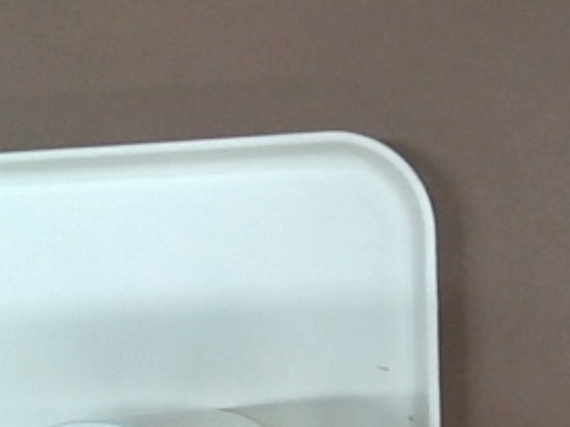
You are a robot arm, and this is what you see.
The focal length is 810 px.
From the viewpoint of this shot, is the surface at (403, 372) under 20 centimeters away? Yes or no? no
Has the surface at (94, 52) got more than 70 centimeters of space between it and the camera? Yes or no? no
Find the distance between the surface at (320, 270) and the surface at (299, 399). 4.4 centimeters
